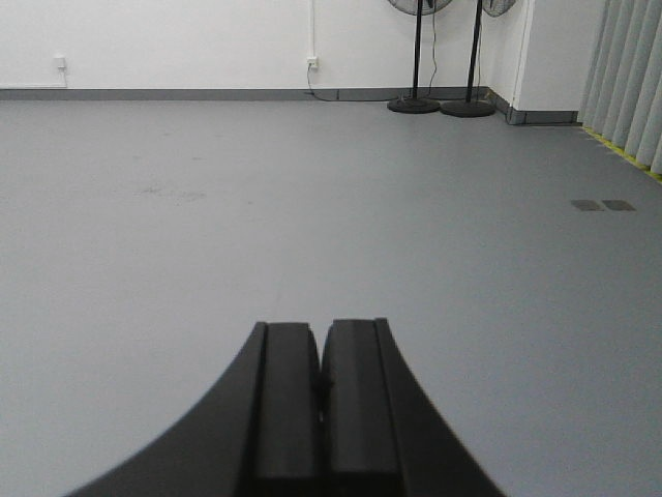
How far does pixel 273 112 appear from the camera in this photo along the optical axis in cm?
362.1

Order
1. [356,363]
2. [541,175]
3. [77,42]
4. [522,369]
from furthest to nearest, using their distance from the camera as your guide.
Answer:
1. [77,42]
2. [541,175]
3. [522,369]
4. [356,363]

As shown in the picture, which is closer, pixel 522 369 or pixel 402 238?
pixel 522 369

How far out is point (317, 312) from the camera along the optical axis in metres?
1.579

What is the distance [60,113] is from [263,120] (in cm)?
151.3

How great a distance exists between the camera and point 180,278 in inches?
69.28

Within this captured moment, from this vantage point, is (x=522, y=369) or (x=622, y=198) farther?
(x=622, y=198)

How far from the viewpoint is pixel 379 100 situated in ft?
12.678

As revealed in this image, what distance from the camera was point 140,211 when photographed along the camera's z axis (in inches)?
87.94

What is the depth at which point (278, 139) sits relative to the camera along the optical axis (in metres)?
3.084

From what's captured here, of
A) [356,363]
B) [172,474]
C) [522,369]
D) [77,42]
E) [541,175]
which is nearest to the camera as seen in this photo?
[172,474]

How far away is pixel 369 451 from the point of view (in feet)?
0.311

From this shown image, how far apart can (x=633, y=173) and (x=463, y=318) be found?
1538 mm

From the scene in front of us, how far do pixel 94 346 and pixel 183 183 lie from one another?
46.84 inches

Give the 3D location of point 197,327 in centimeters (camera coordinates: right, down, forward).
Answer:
(-36.3, 29.3, 151.6)

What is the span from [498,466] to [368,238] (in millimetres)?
1019

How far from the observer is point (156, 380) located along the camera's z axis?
1330 millimetres

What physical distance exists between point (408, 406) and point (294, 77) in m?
3.929

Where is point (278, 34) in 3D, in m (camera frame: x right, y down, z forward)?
(-0.301, -1.397, 3.724)

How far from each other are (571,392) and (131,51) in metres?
3.684

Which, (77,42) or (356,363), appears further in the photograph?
(77,42)

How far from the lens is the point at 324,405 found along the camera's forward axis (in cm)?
11.0

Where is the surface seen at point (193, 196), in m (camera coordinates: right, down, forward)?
(-0.584, -0.147, 2.374)
